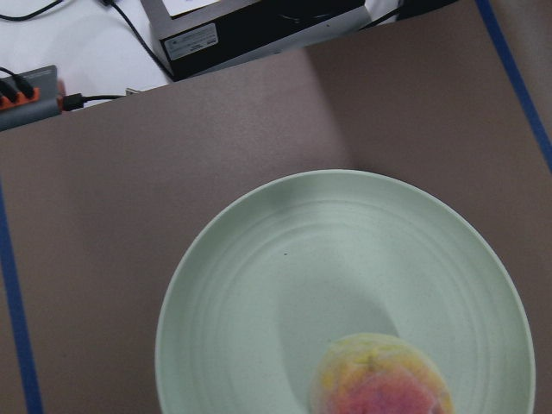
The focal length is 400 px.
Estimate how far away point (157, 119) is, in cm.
30.5
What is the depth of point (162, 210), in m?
0.289
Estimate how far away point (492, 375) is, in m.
0.249
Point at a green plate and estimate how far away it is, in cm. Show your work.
Location: (284, 284)
Edge pixels: (166, 291), (517, 291)
Span in pixels = 517 − 166 = 351 px
Real span ≈ 21.7 cm
Depth = focal length × real span ÷ span in pixels = 400 × 21.7 ÷ 351 = 24.7 cm
